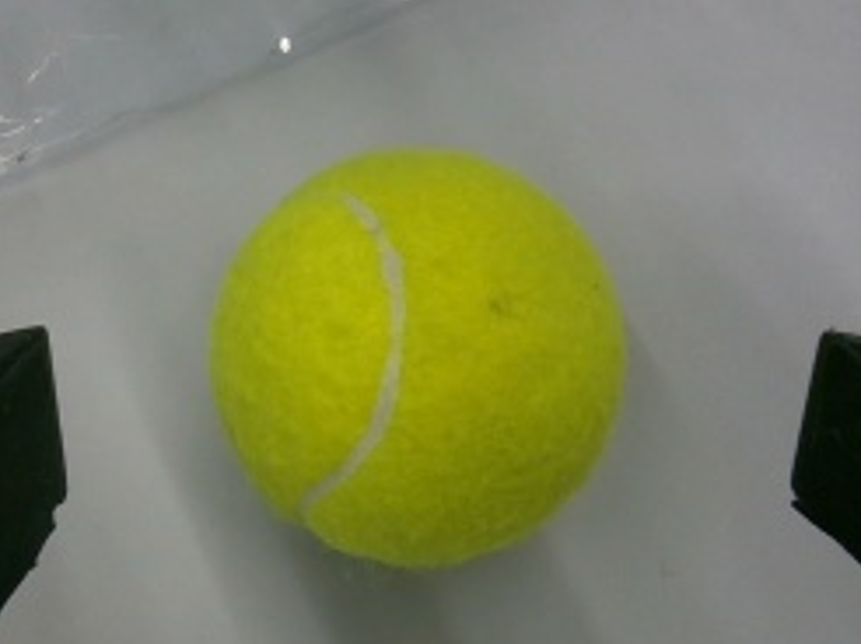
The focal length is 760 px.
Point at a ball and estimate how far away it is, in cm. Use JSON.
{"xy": [418, 355], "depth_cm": 9.3}
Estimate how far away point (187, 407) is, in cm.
15.7
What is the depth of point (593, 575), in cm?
14.4
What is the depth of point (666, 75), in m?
0.18
